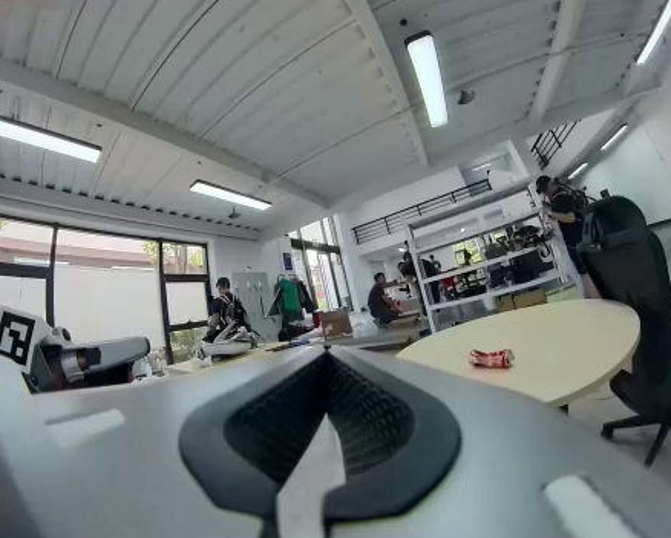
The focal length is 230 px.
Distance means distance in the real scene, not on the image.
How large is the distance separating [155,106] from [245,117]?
0.827 meters

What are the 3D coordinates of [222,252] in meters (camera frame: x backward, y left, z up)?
(-4.074, 2.113, 0.275)

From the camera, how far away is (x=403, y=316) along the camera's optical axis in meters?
4.226

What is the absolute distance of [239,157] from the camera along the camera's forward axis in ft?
7.780

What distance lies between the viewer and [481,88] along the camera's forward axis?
6.032 ft

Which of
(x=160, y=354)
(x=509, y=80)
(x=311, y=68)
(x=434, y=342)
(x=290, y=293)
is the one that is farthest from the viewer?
(x=290, y=293)

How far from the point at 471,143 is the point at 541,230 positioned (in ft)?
5.426

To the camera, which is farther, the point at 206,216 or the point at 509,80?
the point at 206,216

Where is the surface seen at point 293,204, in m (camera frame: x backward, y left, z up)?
(-4.018, 0.768, 1.157)

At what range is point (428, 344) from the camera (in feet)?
3.762

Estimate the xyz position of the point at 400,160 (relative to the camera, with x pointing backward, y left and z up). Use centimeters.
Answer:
(-322.9, -101.9, 165.7)

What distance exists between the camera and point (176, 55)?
0.998m

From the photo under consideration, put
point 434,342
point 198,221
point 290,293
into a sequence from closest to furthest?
point 434,342 → point 198,221 → point 290,293

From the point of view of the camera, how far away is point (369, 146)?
8.912 feet

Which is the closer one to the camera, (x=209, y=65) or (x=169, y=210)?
(x=209, y=65)

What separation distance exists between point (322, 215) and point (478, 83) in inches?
122.74

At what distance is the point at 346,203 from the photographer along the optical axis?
3951 mm

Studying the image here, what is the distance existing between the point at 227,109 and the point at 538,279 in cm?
379.3

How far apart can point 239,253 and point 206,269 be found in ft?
2.387

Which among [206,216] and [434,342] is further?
[206,216]

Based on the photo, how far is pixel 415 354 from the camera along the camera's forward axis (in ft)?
3.404

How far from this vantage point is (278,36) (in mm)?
1087

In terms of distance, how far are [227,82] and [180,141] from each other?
748mm
